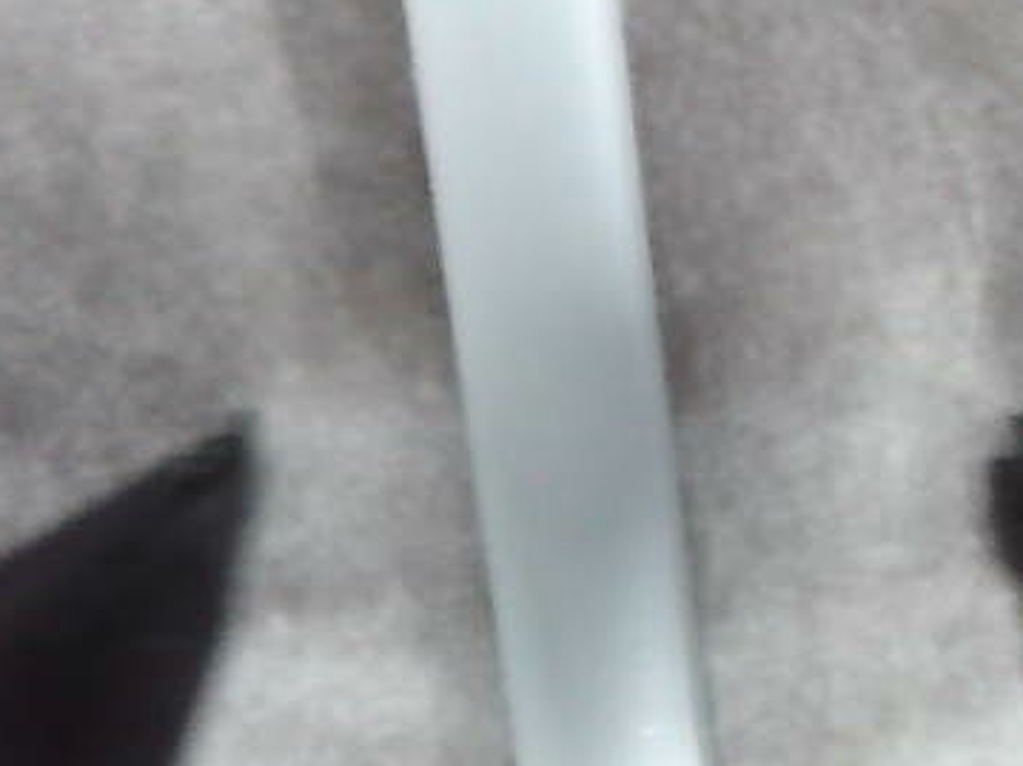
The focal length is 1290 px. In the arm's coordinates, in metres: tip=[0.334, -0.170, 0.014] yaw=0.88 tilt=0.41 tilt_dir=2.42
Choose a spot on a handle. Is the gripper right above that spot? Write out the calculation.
Handle: at (542, 371)
Going straight down, the gripper lands at: (628, 462)
Gap right in the picture ≈ -0.008 m
Gap up in the picture ≈ 0.011 m
Picture right, in the arm's axes = (cos(yaw), sin(yaw)) = (cos(0.88), sin(0.88)) = (0.637, 0.771)
Picture up, in the arm's axes = (-sin(yaw), cos(yaw)) = (-0.771, 0.637)
Move = gap right · picture right + gap up · picture up = -0.008 · (0.637, 0.771) + 0.011 · (-0.771, 0.637) = (-0.014, 0.001) m
Goal = tip + move = (0.334, -0.170) + (-0.014, 0.001) = (0.320, -0.169) m
Distance to move = √((-0.014)² + 0.001²) = 0.014 m
Lined up (within 0.02 m)? 0.014 < 0.02, so yes
